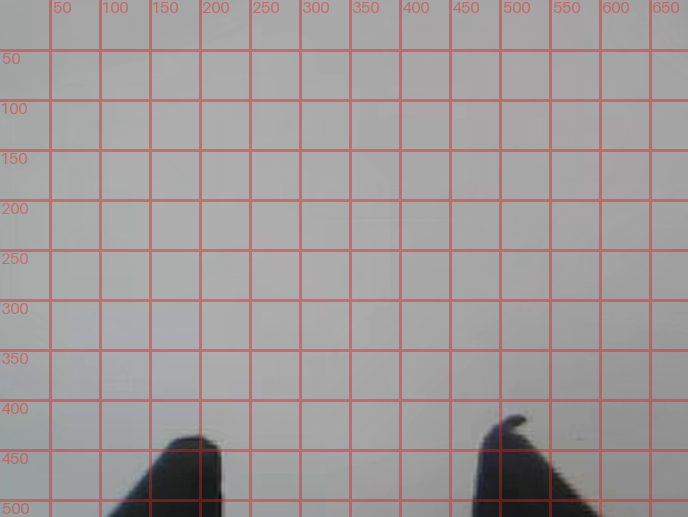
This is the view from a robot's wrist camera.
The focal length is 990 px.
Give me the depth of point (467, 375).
356 millimetres
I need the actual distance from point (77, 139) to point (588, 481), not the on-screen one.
228 millimetres
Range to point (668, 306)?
354 millimetres
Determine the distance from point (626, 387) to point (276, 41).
183 millimetres
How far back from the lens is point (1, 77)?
389 millimetres
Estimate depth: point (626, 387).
351 millimetres
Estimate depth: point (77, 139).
382 millimetres
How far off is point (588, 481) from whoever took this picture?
347 millimetres
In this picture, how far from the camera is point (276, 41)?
382 millimetres
